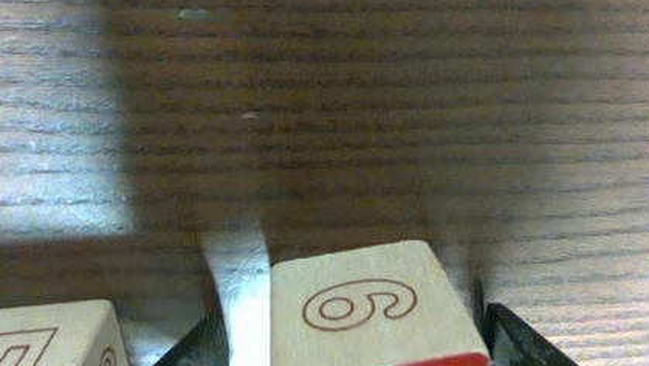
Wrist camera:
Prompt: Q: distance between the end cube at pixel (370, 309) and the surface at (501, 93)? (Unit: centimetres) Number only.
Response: 4.2

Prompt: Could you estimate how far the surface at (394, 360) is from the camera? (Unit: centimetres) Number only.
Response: 6.9

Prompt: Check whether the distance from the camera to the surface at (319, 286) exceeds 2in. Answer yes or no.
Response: yes

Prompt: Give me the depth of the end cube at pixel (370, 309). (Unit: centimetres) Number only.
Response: 7.9

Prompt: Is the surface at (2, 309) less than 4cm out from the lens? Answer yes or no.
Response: no

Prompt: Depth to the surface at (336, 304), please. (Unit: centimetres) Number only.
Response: 8.0

